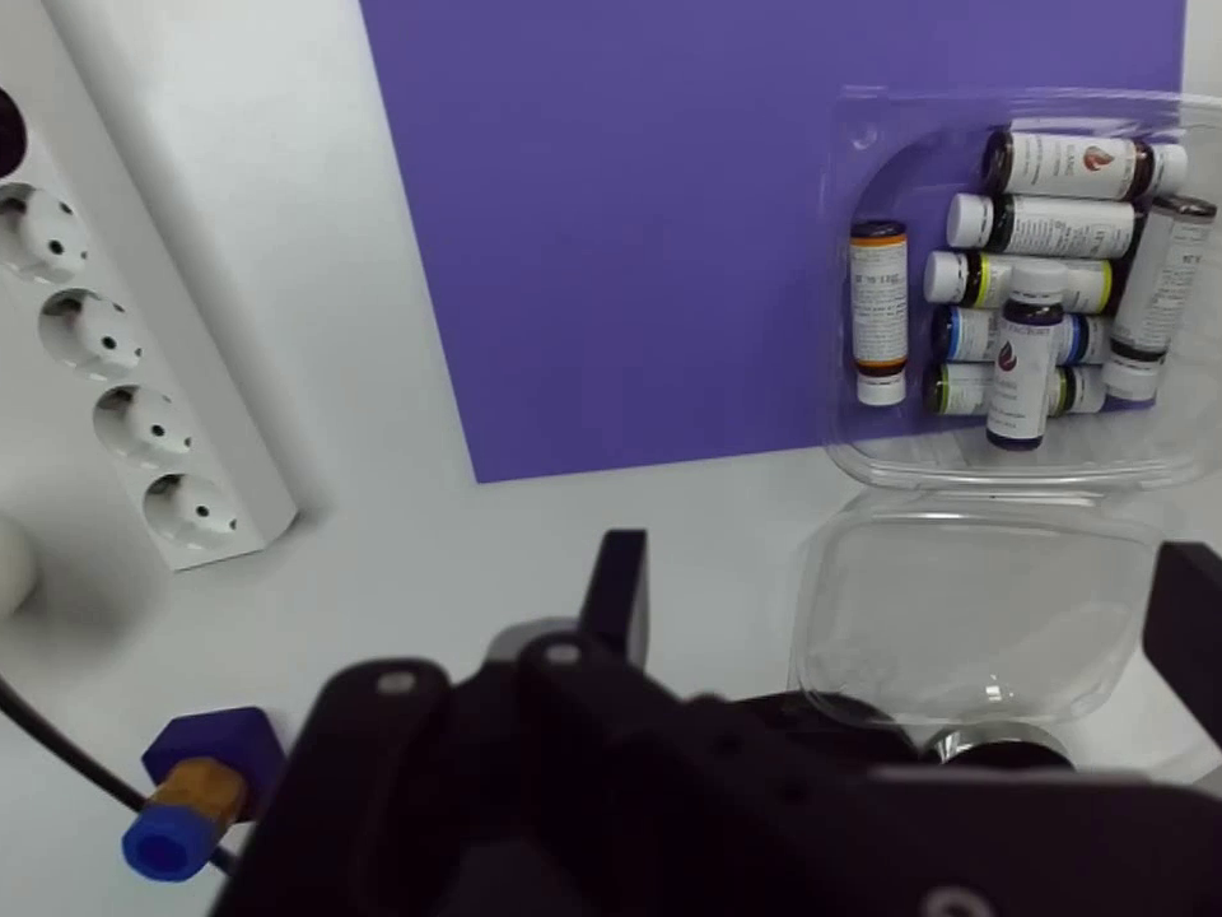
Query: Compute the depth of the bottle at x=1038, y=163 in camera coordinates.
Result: Approx. 370 mm
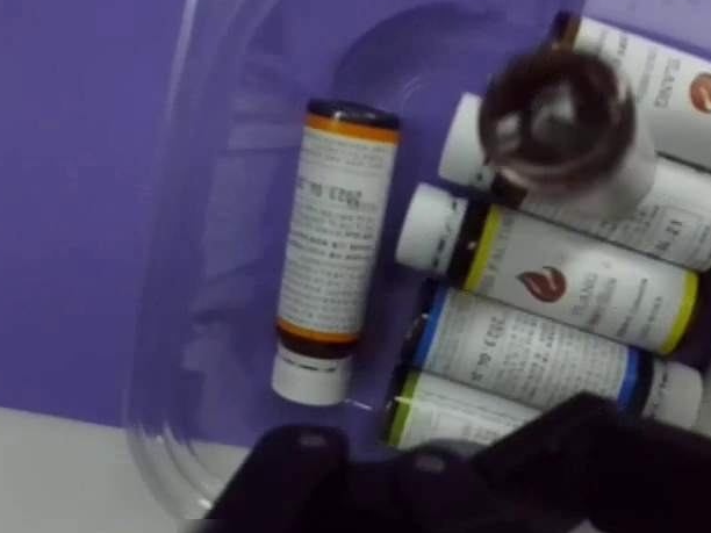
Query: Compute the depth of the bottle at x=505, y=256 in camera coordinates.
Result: Approx. 207 mm
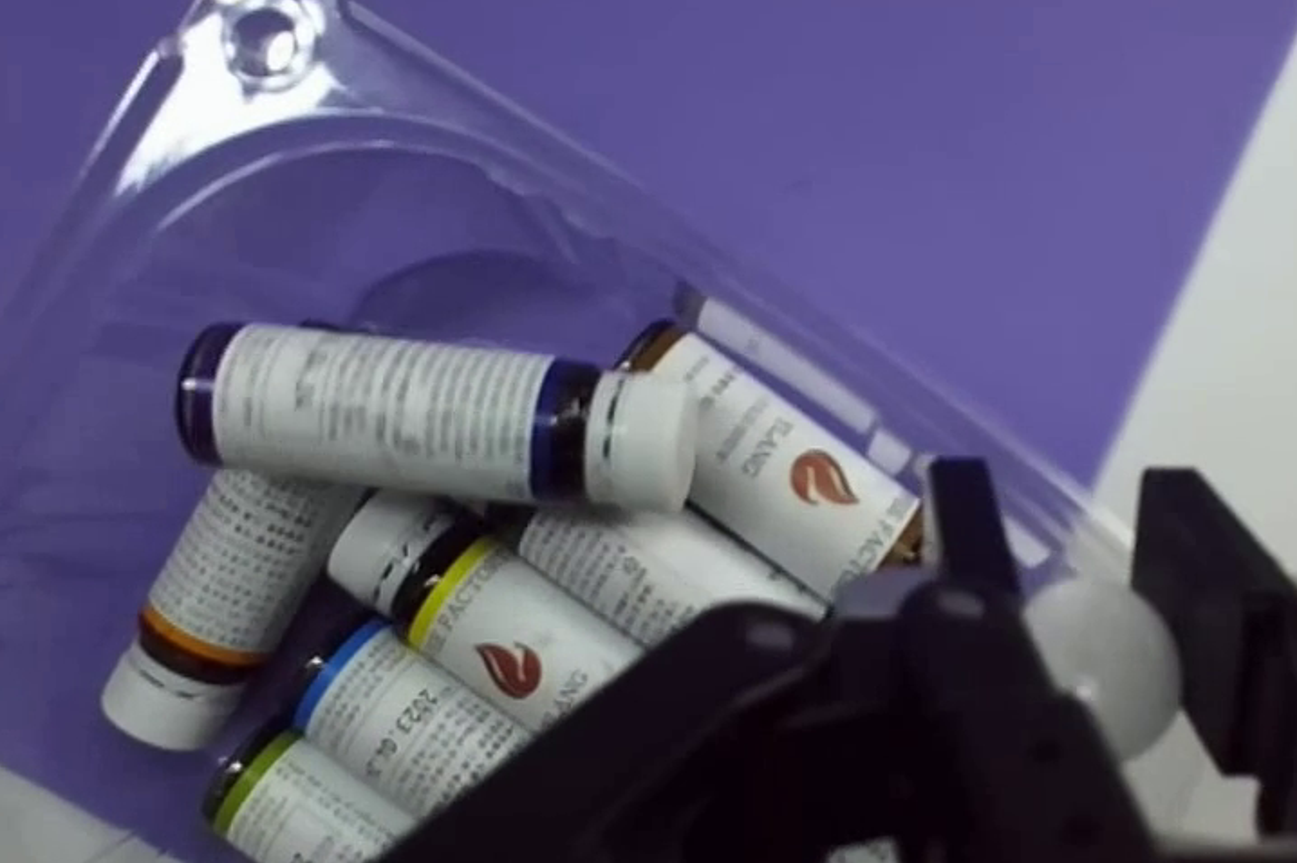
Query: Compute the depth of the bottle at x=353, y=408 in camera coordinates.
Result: Approx. 208 mm
